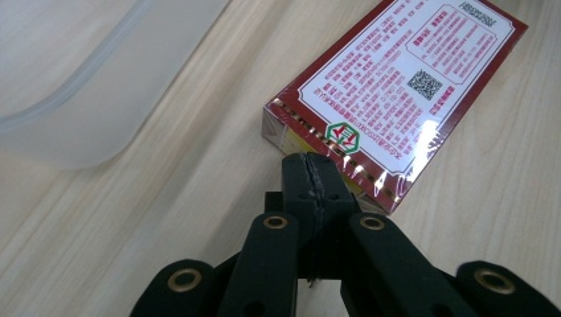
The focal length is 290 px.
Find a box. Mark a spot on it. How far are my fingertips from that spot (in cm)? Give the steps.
Where the fingertips would meet: at (305, 177), depth ≈ 11.4 cm
Box: at (371, 108), depth ≈ 10.9 cm
Forward = object depth - fingertip depth = 10.9 - 11.4 = -0.5 cm
Right of the fingertips ≈ 2.5 cm
Down from the fingertips ≈ -2.6 cm
Total distance = √(forward² + right² + down²) = √((-0.5)² + 2.5² + (-2.6)²) = 3.6 cm
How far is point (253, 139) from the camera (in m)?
0.127
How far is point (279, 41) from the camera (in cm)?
14.7
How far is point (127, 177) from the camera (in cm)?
11.7
